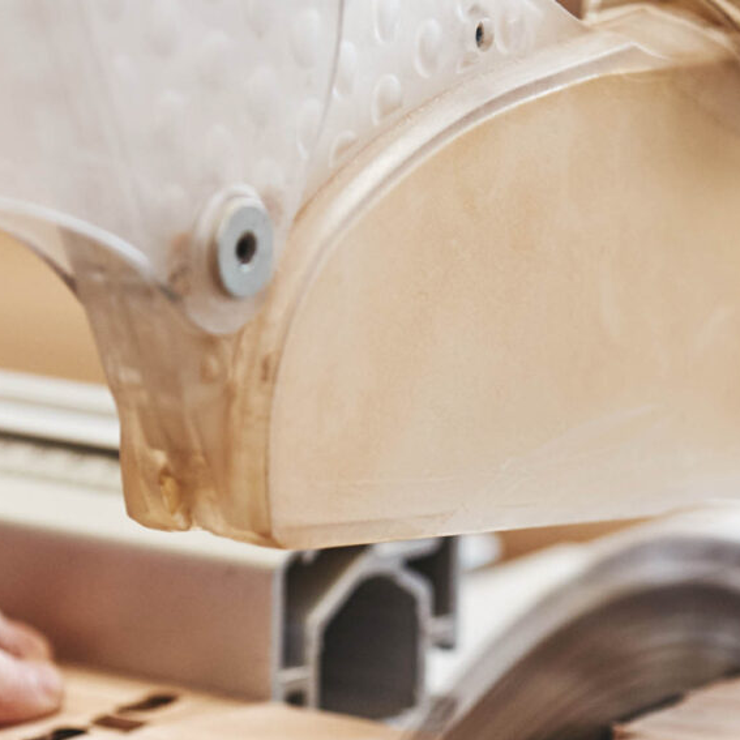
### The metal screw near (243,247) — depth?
522 millimeters.

